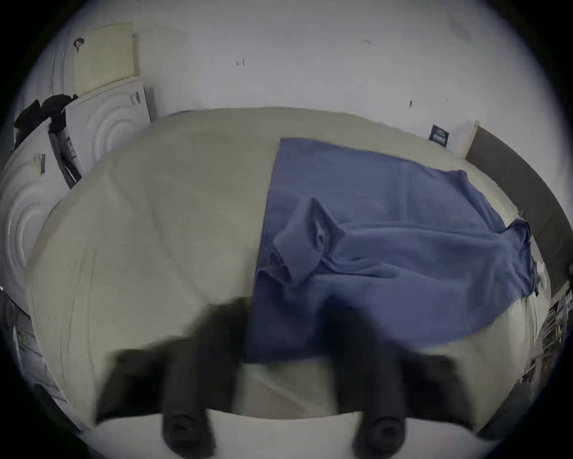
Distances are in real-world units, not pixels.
[request] Say how far point [283, 209] is from point [333, 190].
[reply] 8.7cm
[request] Depth estimate for point [258, 101], please.
[reply] 74.0cm
[request] Which sits in front relative to the camera, point [395, 216] or point [157, 286]?
[reply] point [157, 286]
[request] Is the distance from the camera to point [239, 194] smaller than the distance from the camera to point [333, 190]? Yes or no?
[reply] yes
[request] Point [258, 101] is how far from point [395, 216]?
[reply] 92.0cm
[request] What's the z-distance of point [182, 109] from the camera?
[reply] 74.7cm
